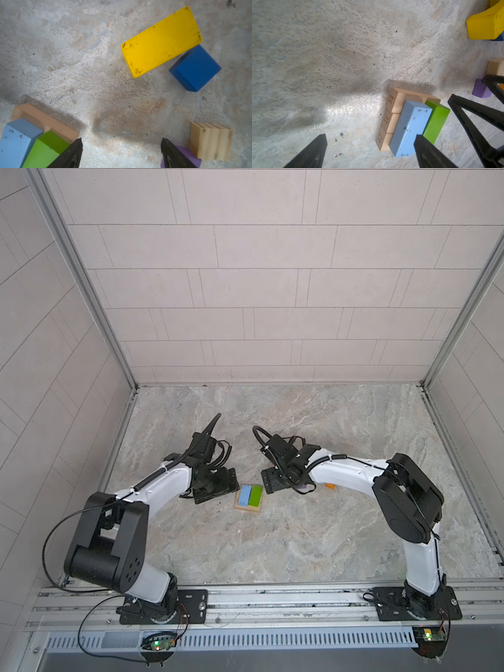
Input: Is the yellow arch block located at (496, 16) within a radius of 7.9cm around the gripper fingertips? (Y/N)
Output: N
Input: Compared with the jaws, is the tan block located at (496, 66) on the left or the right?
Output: Easy: right.
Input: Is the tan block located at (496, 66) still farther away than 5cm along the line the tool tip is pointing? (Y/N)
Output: Y
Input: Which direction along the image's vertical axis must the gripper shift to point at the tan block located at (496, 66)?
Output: Up, in the camera frame.
